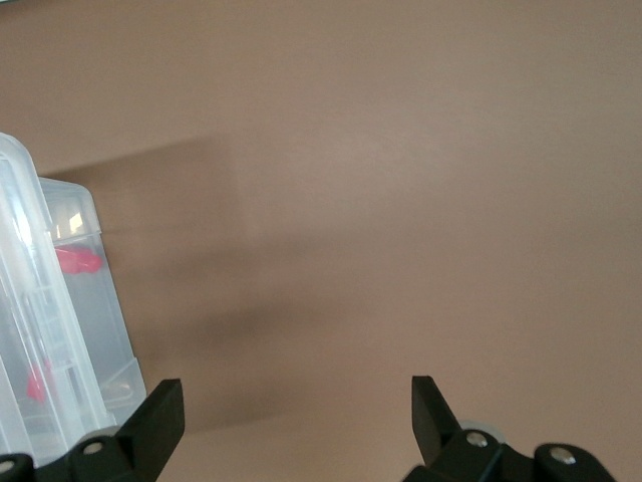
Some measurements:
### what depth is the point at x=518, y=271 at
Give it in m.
0.540 metres

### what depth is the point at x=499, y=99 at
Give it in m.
0.511 metres

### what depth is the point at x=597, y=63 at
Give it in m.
0.503 metres

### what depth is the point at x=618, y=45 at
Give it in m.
0.499 metres

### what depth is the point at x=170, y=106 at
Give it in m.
0.522 metres

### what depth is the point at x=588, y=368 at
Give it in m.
0.556 metres

